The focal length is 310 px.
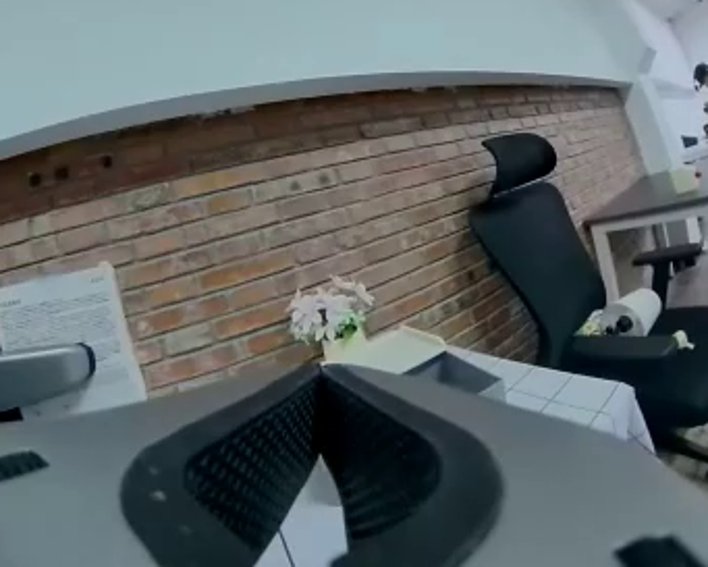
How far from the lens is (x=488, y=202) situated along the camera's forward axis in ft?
3.193

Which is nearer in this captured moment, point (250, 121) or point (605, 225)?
point (250, 121)

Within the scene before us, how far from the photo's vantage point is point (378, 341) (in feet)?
2.030

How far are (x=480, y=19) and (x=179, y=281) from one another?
1405 millimetres

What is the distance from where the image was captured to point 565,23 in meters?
1.257

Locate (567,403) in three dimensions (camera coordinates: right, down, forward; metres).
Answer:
(0.277, 0.165, 0.377)

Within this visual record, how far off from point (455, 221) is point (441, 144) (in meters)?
0.269

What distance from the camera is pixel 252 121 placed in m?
0.735

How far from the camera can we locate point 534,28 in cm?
109.7

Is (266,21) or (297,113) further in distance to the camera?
(297,113)

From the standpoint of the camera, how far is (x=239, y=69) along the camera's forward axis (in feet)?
1.913

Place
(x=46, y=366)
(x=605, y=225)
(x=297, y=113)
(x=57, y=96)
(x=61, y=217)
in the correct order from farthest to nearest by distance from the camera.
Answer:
(x=605, y=225) > (x=297, y=113) > (x=61, y=217) > (x=57, y=96) > (x=46, y=366)

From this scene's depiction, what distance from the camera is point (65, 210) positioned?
0.559 meters

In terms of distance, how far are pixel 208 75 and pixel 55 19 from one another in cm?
44.6

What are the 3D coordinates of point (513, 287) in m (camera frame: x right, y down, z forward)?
(0.470, 0.024, 0.899)

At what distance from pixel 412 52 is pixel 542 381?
0.902 meters

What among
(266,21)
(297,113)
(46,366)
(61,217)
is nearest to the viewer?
(46,366)

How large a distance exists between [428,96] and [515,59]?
1.499 ft

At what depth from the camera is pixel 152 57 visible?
497 millimetres

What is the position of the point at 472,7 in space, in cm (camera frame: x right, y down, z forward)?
(51.2, -105.4, 91.8)

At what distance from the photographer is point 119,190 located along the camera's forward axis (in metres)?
0.611

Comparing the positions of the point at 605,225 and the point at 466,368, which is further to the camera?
the point at 605,225

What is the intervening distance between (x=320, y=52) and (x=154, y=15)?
439mm
